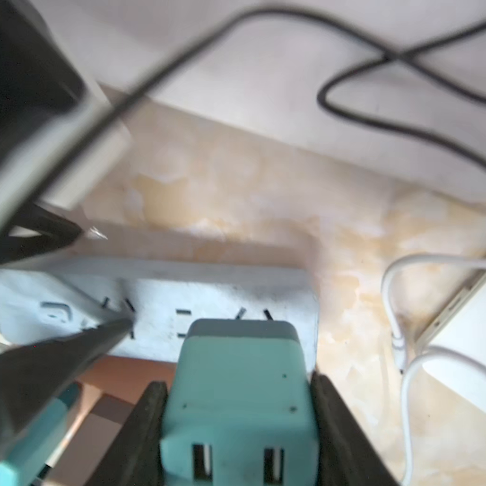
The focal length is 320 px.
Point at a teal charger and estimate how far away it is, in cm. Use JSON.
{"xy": [239, 446], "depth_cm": 7.7}
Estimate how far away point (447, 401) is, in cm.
17.7
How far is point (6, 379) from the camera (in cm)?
10.3
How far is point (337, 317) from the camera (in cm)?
17.4
